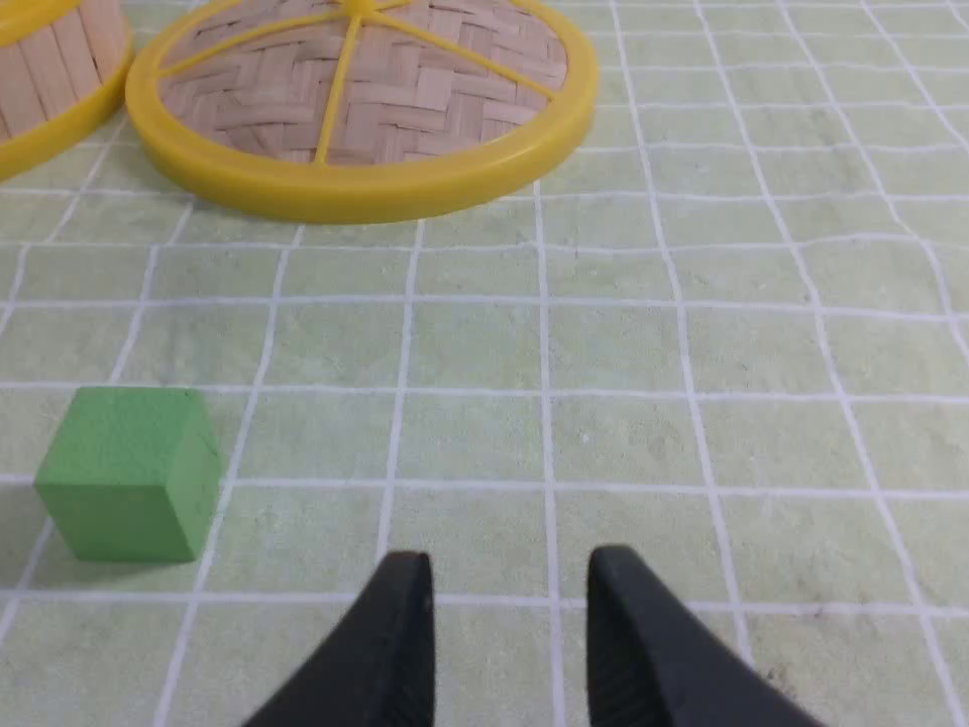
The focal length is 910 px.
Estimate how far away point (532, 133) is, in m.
0.39
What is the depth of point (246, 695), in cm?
22.8
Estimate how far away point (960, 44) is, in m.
0.49
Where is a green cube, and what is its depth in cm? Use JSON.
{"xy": [130, 471], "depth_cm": 23.4}
